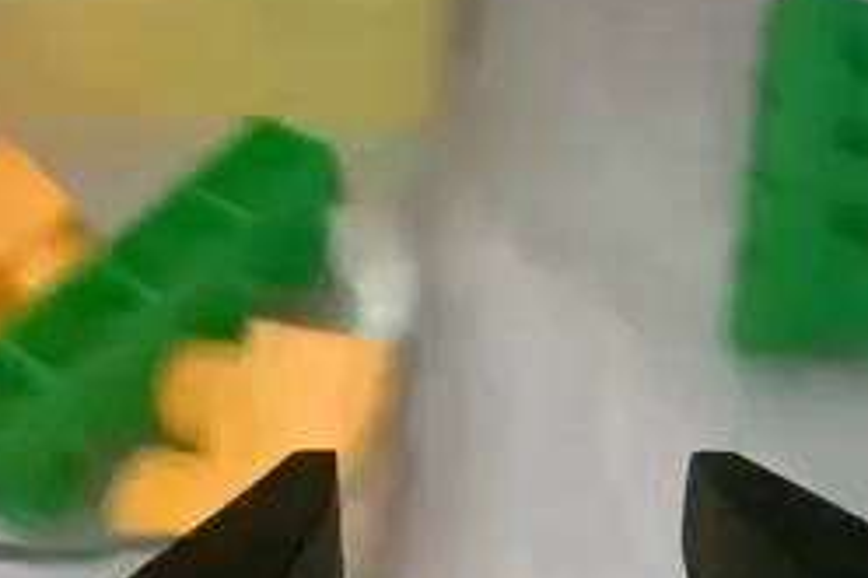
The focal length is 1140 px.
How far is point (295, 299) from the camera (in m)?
0.32
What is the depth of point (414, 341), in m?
0.33
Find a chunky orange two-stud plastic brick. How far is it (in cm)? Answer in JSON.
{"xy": [267, 397], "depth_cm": 27.7}
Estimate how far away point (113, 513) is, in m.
0.28
